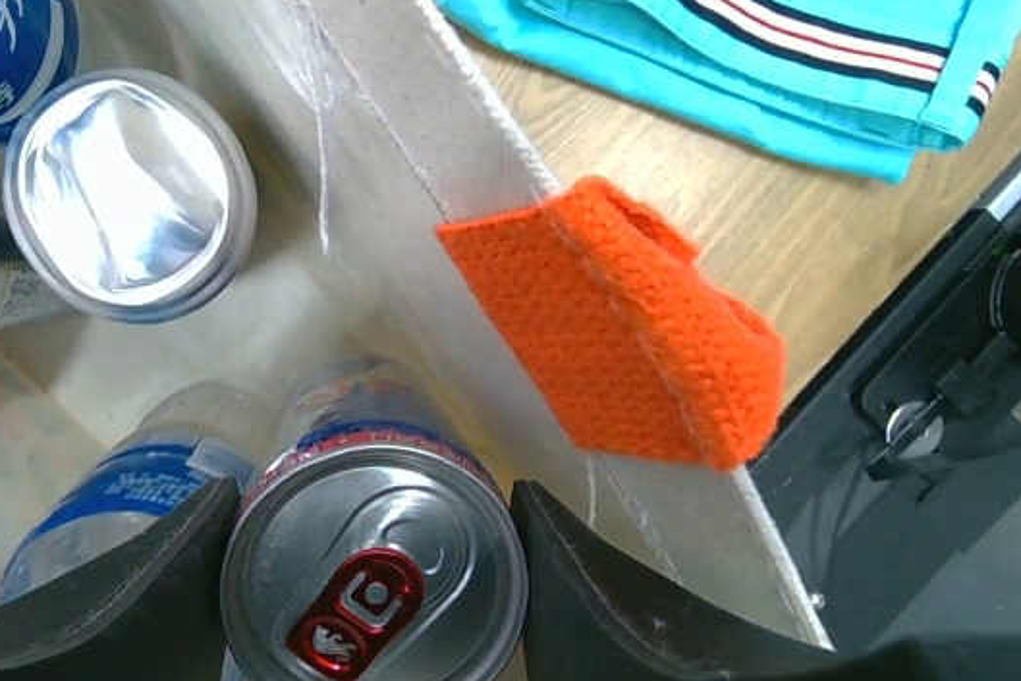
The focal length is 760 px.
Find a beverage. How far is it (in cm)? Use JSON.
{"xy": [128, 190], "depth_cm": 16.4}
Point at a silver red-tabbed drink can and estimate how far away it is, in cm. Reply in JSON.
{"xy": [373, 581], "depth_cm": 11.8}
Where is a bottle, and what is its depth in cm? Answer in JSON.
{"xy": [205, 433], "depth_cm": 23.0}
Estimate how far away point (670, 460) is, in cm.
10.2
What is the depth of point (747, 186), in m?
0.342
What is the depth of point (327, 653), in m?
0.119
